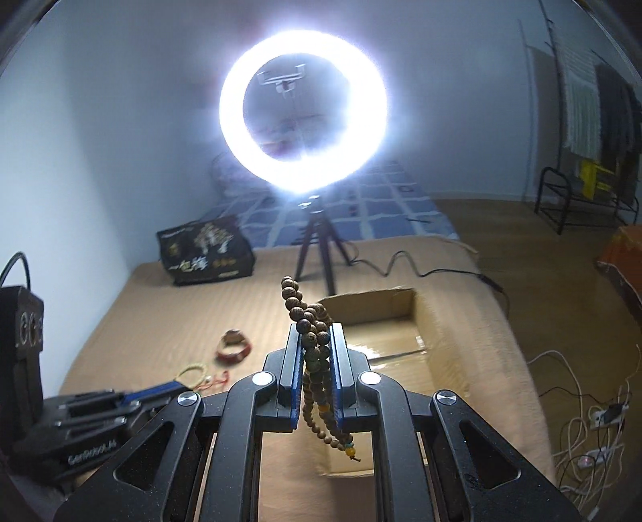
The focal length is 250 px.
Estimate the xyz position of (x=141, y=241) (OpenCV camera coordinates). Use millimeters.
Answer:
(-609, -88, 702)

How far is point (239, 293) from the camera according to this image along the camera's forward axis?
0.524 m

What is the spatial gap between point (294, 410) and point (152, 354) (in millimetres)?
481

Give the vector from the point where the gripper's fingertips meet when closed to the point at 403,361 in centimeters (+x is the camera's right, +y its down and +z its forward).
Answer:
(12.5, 10.1, 19.4)

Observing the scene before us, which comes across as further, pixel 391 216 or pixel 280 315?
pixel 391 216

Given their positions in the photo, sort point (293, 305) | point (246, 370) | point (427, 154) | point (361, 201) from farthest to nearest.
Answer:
point (427, 154) → point (361, 201) → point (246, 370) → point (293, 305)

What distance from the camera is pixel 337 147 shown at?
0.335 m

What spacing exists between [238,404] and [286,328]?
36.6cm

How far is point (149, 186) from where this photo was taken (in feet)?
2.398

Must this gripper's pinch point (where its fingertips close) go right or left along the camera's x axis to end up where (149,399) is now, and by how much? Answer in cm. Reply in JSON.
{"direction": "left", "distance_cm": 11.3}

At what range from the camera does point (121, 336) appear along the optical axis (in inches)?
17.39

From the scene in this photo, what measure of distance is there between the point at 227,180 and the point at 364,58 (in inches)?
40.64

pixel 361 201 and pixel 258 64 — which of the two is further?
pixel 361 201

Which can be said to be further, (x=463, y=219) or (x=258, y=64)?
(x=463, y=219)

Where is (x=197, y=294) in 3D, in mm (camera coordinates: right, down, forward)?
(-284, 67, 539)

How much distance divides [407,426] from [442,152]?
1772 millimetres

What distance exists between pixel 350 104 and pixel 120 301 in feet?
2.471

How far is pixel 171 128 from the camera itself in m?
0.804

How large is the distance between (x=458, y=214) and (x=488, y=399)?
1396 millimetres

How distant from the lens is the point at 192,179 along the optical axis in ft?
3.274

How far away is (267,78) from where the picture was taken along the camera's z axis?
281 millimetres

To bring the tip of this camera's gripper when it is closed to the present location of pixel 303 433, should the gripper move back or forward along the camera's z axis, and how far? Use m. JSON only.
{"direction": "forward", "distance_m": 0.135}

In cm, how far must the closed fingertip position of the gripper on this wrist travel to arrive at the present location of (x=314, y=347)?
2.3

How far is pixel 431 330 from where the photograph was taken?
1.019ft

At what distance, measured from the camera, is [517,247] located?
3.240ft

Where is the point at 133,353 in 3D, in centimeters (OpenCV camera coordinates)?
(-39.2, 18.7, 39.9)

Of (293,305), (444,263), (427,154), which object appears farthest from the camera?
(427,154)
